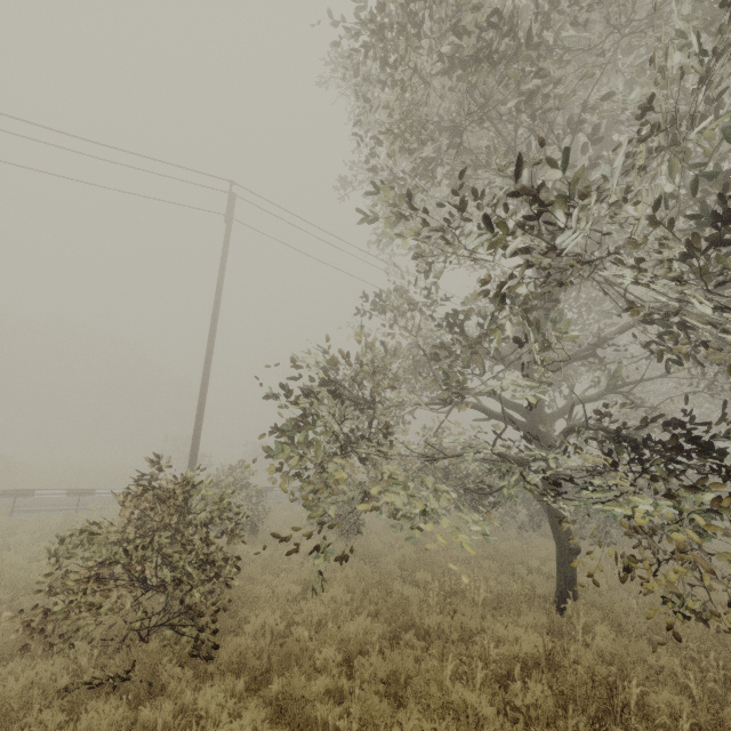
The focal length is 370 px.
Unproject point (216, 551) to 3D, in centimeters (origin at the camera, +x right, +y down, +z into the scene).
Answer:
(-271, 338, 665)

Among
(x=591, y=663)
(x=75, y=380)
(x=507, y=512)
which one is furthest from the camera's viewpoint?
(x=75, y=380)

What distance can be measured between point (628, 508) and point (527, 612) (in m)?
3.66

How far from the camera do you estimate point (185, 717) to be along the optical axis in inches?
173

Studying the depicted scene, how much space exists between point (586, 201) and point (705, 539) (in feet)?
13.3

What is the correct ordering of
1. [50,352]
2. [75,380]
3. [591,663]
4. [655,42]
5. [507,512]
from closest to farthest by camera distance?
1. [591,663]
2. [655,42]
3. [507,512]
4. [50,352]
5. [75,380]

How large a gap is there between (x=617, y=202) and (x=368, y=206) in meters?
10.3

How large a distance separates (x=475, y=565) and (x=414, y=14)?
12312 millimetres

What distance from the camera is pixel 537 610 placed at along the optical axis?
7.64 m

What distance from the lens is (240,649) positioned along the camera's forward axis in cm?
522

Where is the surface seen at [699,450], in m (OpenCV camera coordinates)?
(3.85, 0.98, 4.21)

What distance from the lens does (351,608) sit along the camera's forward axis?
748 centimetres

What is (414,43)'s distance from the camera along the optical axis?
4809mm

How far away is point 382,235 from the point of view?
3975mm

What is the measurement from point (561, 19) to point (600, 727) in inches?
431

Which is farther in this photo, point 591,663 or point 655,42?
point 655,42

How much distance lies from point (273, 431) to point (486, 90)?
610 cm

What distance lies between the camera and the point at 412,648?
6.35 metres

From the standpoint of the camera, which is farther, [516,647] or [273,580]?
[273,580]

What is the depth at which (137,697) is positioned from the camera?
4.85 metres

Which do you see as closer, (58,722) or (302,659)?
(58,722)

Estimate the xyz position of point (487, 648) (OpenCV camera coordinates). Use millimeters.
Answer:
(1875, 4357, 5633)
